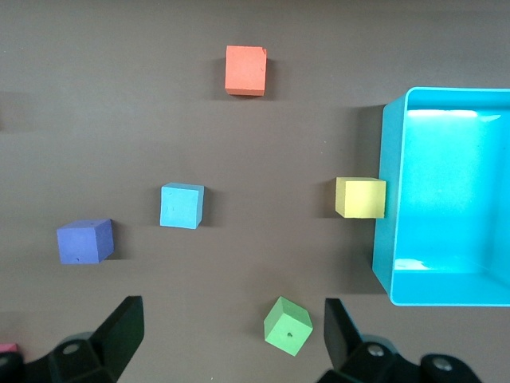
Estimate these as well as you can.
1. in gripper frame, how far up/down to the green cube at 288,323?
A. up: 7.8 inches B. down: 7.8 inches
B
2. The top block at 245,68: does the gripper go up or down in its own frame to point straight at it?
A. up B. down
A
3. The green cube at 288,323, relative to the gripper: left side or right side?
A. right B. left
A
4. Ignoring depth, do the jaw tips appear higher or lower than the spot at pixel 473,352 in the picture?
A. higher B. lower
A
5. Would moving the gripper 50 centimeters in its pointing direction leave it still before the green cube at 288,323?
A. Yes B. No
B
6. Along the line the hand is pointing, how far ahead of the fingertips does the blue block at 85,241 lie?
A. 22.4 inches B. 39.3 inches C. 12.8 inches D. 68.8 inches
C
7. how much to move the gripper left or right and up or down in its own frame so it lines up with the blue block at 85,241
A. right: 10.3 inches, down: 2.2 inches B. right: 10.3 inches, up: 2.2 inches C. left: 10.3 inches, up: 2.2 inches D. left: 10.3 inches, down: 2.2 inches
D
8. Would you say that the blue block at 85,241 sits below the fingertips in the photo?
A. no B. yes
A
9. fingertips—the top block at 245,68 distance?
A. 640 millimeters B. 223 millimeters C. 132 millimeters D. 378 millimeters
D
